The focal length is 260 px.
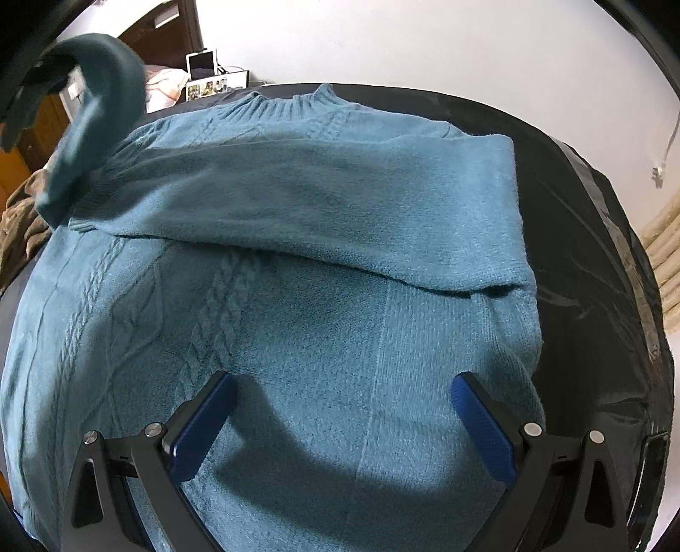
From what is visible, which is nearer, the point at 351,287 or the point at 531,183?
the point at 351,287

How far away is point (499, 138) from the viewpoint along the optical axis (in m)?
0.147

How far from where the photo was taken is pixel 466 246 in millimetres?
124

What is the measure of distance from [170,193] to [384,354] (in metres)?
0.182

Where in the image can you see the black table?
[595, 263]

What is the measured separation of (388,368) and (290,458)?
0.057m

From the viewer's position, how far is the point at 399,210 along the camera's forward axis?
0.461 ft

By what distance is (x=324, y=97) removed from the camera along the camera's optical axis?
233 millimetres

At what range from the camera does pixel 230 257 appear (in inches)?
5.24

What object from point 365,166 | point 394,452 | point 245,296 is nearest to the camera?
point 394,452

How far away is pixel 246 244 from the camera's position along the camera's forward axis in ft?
0.426

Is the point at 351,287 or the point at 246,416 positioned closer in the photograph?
the point at 246,416

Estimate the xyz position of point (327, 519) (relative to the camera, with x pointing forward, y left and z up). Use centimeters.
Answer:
(7.8, 0.7, -9.1)

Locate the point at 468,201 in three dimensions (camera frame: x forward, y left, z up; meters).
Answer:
(0.137, -0.076, 0.058)

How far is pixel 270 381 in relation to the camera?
0.105 metres

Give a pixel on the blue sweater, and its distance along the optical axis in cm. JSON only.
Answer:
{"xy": [297, 322], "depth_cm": 11.7}

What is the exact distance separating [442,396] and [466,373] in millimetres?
15

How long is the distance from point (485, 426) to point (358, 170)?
0.520ft

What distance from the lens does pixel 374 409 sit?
0.328 ft
